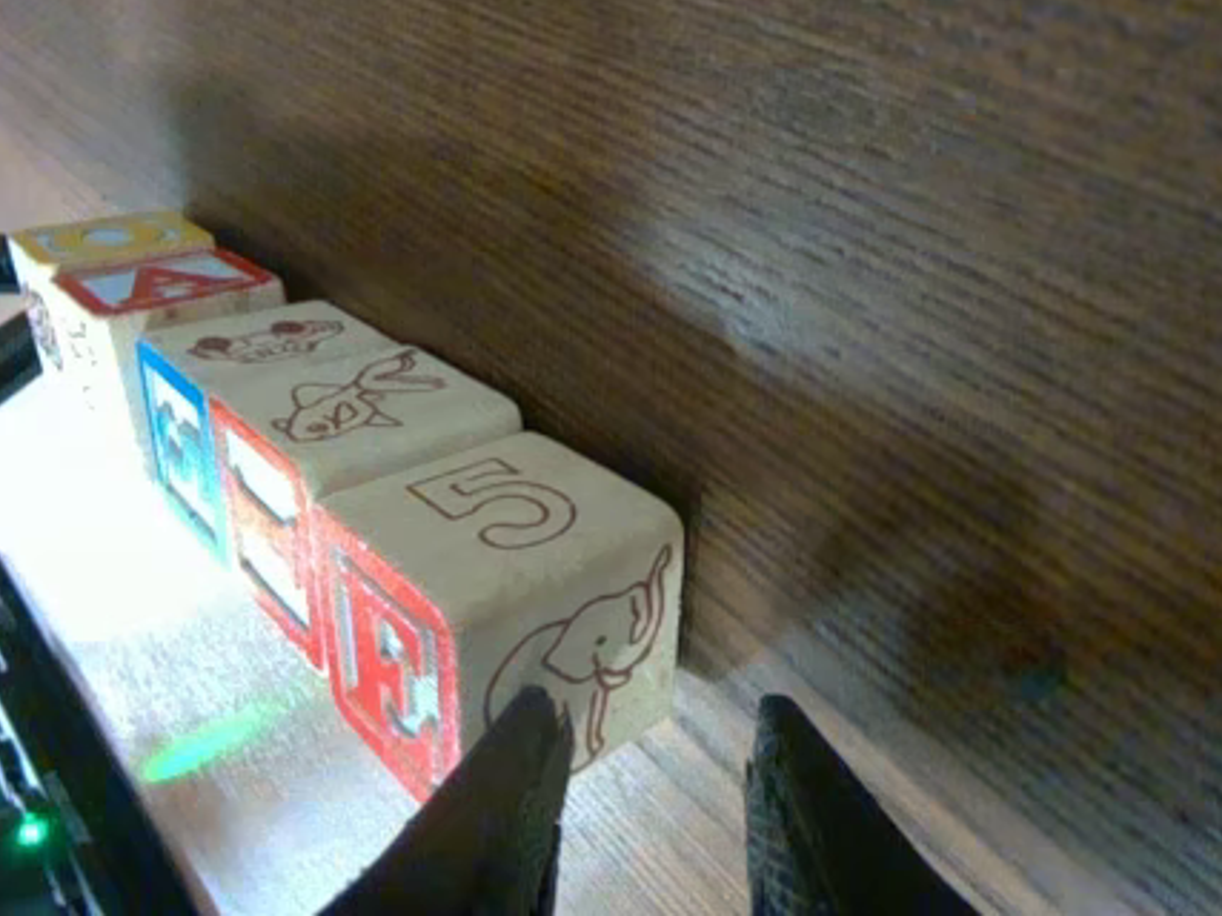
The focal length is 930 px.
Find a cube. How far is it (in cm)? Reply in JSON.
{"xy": [499, 556], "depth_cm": 9.8}
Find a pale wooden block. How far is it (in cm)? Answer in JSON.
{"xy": [207, 353], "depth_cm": 13.6}
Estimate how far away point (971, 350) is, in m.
0.079
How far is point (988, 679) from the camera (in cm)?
8.6
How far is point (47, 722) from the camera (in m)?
0.452
